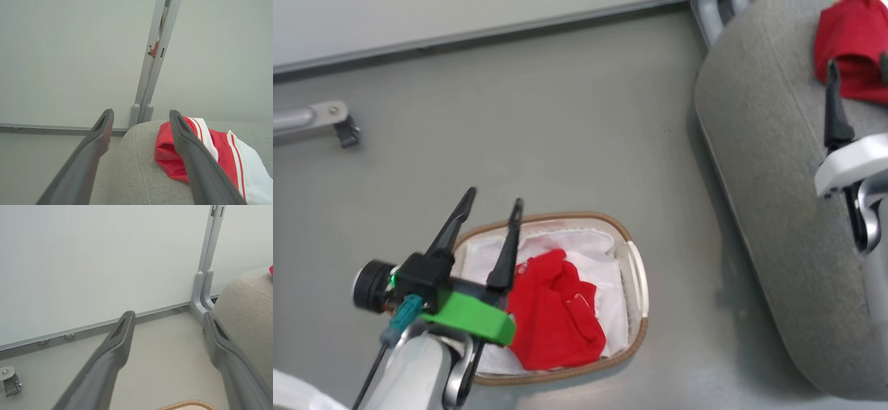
Q: Can you tell me whether point 118,348 or the grey upright post located at 206,274 is closer to the camera?
A) point 118,348 B) the grey upright post located at 206,274
A: A)
Q: Please give distance of point 140,232 from the grey upright post located at 206,274.
A) 19cm B) 39cm C) 78cm
A: B)
Q: Tell me the distance between point 202,207 and point 21,344.
A) 48cm B) 81cm C) 137cm
A: B)
